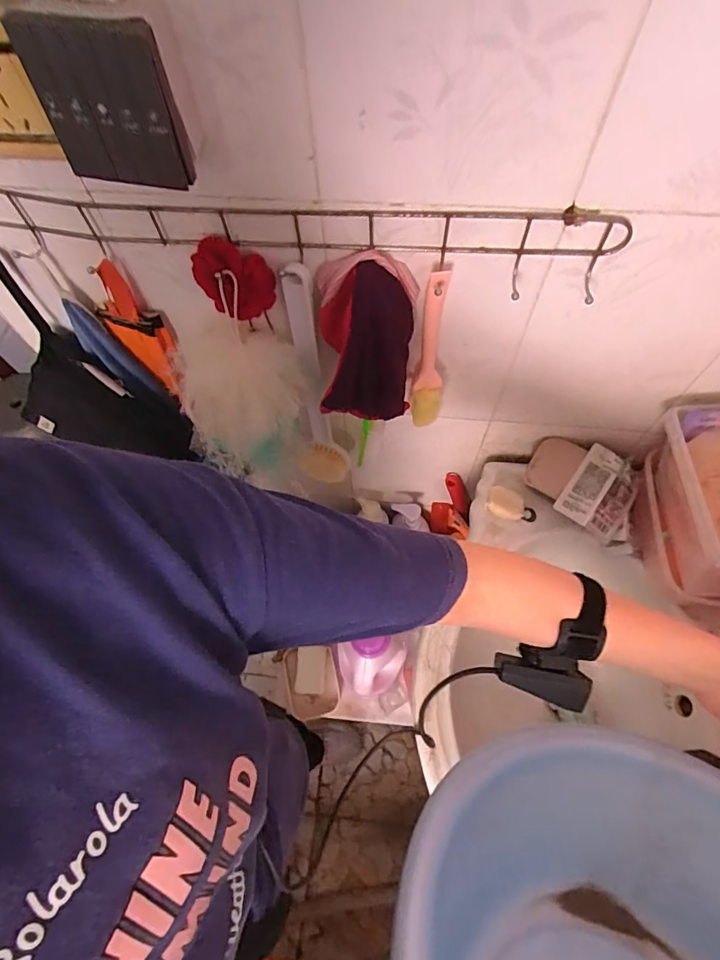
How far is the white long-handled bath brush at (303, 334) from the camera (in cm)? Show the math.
Edge pixels: (301, 263), (328, 484)
Actual size parallel to the image plane ≈ 27.0 cm
Size in pixels = √((328 − 301)² + (484 − 263)²) = 223 px
Focal length ≈ 480 px
Distance from the camera = focal length × actual size ÷ size in pixels = 480 × 27.0 ÷ 223 = 58.1 cm
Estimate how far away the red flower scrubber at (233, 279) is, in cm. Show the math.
Edge pixels: (191, 261), (276, 300)
Actual size parallel to the image plane ≈ 8.8 cm
Size in pixels = √((276 − 191)² + (300 − 261)²) = 94 px
Distance from the camera = focal length × actual size ÷ size in pixels = 480 × 8.8 ÷ 94 = 44.9 cm
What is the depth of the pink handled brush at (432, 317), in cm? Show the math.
Edge pixels: (438, 266), (423, 426)
Actual size parallel to the image plane ≈ 16.6 cm
Size in pixels = √((438 − 423)² + (426 − 266)²) = 161 px
Distance from the camera = focal length × actual size ÷ size in pixels = 480 × 16.6 ÷ 161 = 49.5 cm
